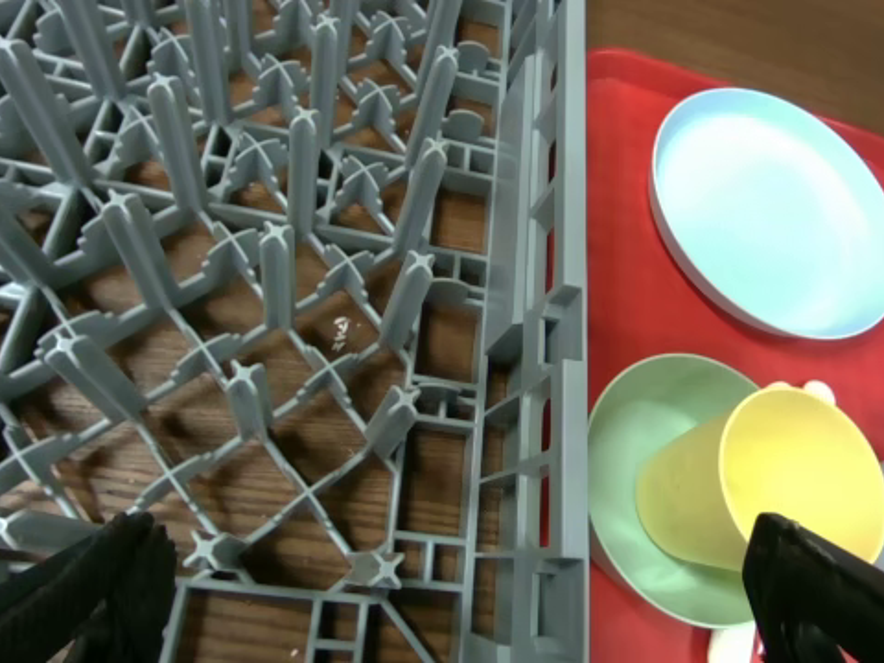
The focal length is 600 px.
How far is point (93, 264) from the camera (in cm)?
26.8
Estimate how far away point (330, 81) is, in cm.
27.5
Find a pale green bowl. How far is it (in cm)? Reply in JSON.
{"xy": [673, 389], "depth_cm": 30.6}
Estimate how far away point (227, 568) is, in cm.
23.0
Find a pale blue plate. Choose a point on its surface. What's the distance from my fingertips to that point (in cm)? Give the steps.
Where the fingertips would meet: at (453, 544), depth ≈ 9.5 cm
Pale blue plate: at (776, 220), depth ≈ 39.7 cm
Ahead = object depth − fingertip depth = 39.7 − 9.5 = 30.2 cm
Right of the fingertips ≈ 21.3 cm
Down from the fingertips ≈ -10.9 cm
Straight-line distance = √(ahead² + right² + down²) = √(30.2² + 21.3² + (-10.9)²) = 38.5 cm
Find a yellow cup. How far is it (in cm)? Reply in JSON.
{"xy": [779, 459], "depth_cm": 24.5}
